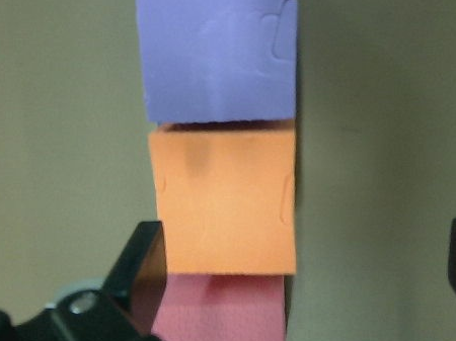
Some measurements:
### Turn the image a quarter turn anticlockwise: which of the purple block near (216,15) or the orange block near (222,174) is then nearer the left-hand edge?
The purple block

### In OpenGL-style texture coordinates with v = 0 at the bottom of the image, which has the smaller v, the purple block near (216,15) or the orange block near (222,174)?
The orange block

